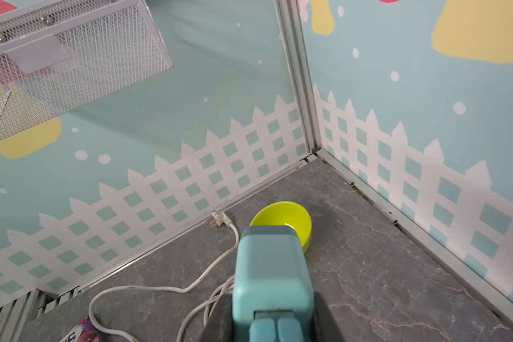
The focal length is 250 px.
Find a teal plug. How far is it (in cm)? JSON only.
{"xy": [272, 308], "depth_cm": 7.8}
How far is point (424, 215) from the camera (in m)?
0.427
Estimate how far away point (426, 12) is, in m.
0.282
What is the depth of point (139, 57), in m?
0.321
